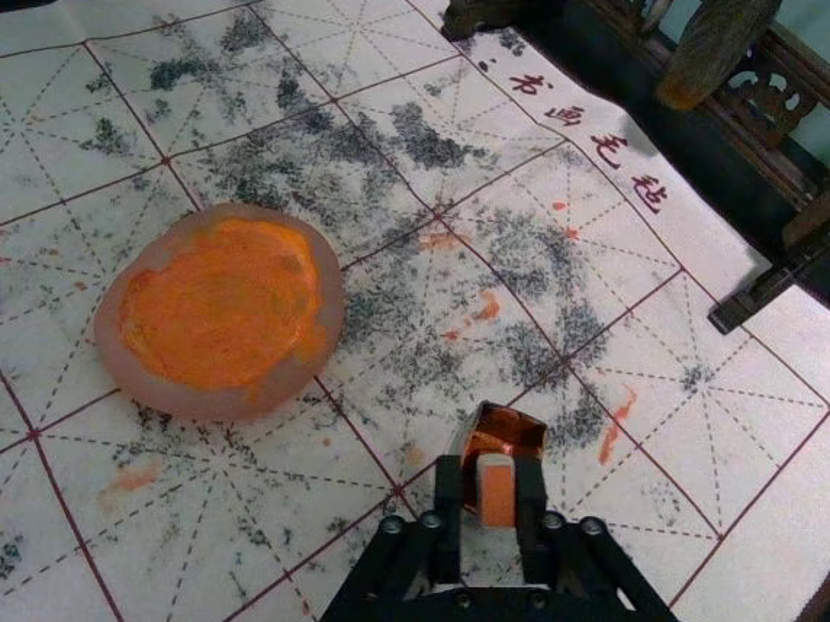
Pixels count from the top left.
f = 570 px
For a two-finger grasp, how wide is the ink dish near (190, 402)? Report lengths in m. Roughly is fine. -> About 0.10 meters across.
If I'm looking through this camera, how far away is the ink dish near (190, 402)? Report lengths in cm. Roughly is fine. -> 22 centimeters or so.
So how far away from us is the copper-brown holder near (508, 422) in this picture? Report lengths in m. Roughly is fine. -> I'd say 0.21 meters.
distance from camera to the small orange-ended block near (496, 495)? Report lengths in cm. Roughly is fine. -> I'd say 15 centimeters.
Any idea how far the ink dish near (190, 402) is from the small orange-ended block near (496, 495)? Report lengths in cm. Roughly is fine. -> I get 13 centimeters.
